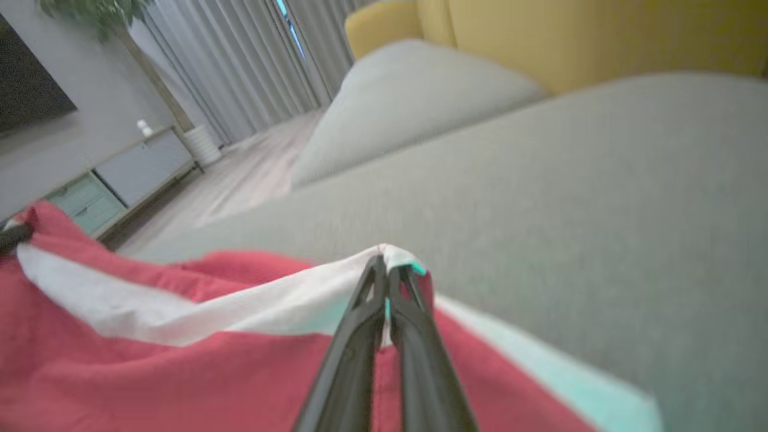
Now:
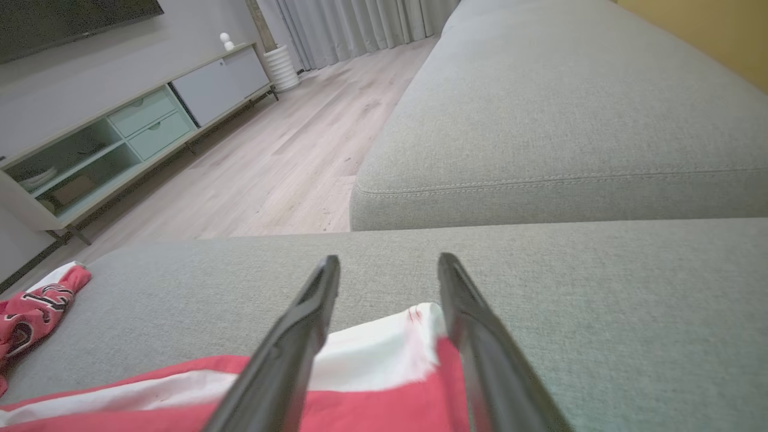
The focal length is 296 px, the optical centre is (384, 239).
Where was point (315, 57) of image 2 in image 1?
[233, 131]
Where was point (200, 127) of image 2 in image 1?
[129, 207]
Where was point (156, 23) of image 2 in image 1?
[70, 120]
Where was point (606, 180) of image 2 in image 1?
[436, 132]
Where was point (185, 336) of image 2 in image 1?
[199, 247]
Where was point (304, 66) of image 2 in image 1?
[224, 142]
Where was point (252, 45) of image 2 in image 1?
[171, 128]
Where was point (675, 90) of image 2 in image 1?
[469, 83]
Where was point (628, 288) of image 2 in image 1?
[425, 149]
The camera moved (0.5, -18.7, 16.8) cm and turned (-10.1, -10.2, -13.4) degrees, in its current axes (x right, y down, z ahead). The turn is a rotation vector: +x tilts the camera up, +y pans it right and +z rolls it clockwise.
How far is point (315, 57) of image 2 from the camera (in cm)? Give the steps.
Match in image 1: (233, 131)
Lens distortion: small
With the camera's turn undone = (233, 131) rotated by (10.1, 10.2, 13.4) degrees = (319, 49)
Shift in y = 49 - 57 = -8 px, too small to triangulate
Depth by eye ≈ 349.0 cm
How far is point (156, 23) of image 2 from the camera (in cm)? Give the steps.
Match in image 1: (70, 120)
Lens distortion: too large to triangulate
Depth by eye ≈ 212.5 cm
